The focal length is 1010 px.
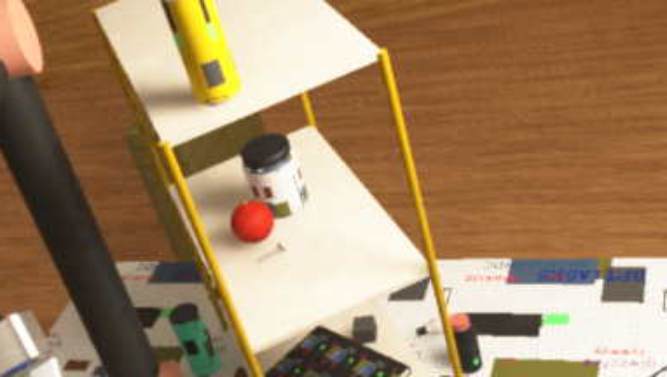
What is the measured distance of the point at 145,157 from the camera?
2566 mm

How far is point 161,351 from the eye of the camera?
1798mm

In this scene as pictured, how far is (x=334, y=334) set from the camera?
1.69 metres

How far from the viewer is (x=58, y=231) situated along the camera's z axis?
4.496 ft

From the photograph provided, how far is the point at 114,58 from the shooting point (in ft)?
4.90

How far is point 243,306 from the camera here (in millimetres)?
1326

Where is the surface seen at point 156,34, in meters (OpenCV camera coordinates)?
(-0.234, -0.203, 1.327)

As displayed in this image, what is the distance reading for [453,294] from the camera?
5.708ft

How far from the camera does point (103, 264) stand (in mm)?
1421

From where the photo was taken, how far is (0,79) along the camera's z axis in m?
1.24
